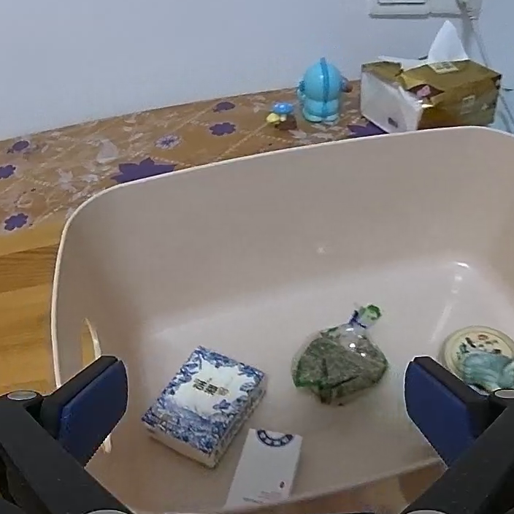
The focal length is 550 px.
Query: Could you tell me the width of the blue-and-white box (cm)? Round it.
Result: 5
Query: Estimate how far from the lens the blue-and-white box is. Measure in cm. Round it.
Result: 30
